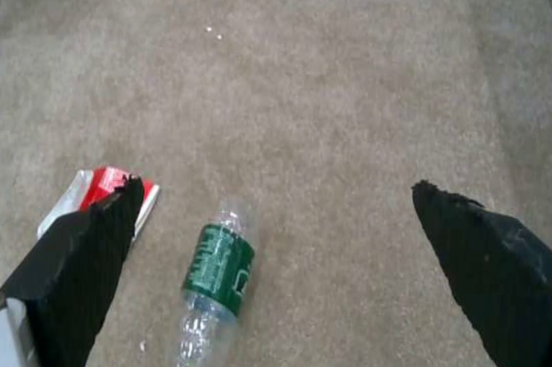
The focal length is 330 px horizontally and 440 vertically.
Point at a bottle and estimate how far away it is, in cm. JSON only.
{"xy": [217, 278], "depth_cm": 30.7}
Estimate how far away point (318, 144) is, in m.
0.446
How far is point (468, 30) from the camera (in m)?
0.524
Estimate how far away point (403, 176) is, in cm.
41.0
